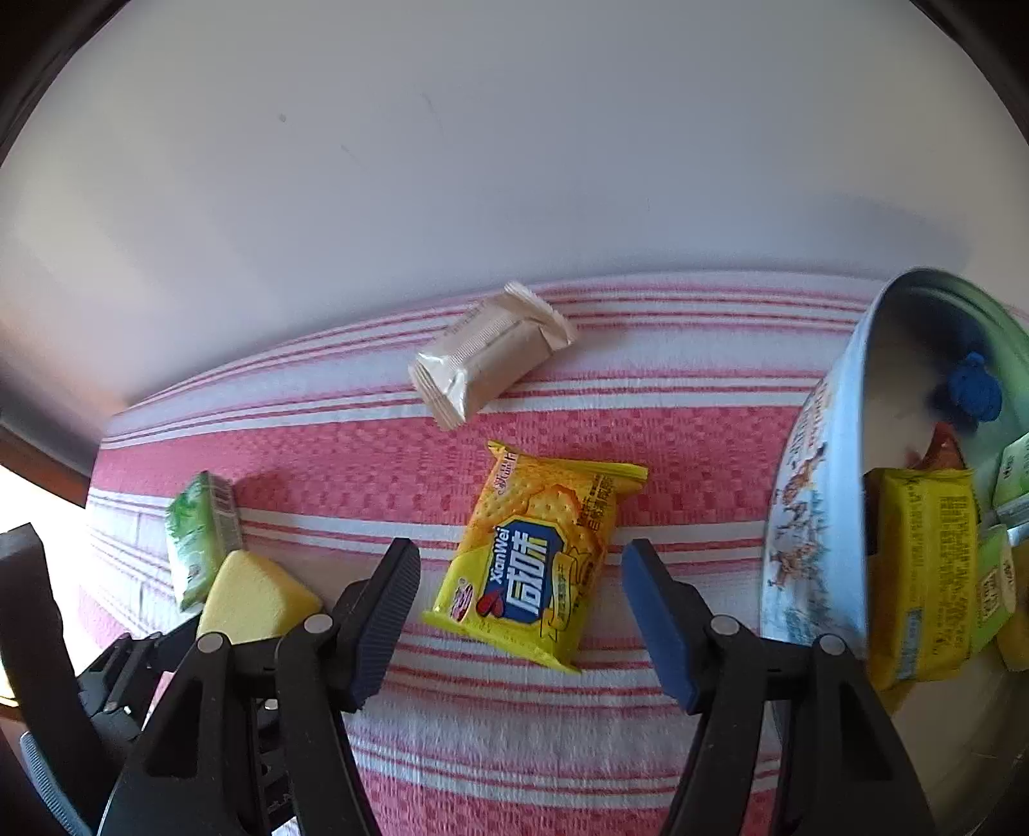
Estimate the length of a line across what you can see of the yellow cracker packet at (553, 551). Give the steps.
Real span ~ 4.6 cm
Opposite edges: (469, 521), (601, 568)
Apparent span = sqrt((601 - 469)**2 + (568 - 521)**2) = 140 px
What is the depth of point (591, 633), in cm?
12.1
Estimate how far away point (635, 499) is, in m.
0.137
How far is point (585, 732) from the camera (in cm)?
10.6
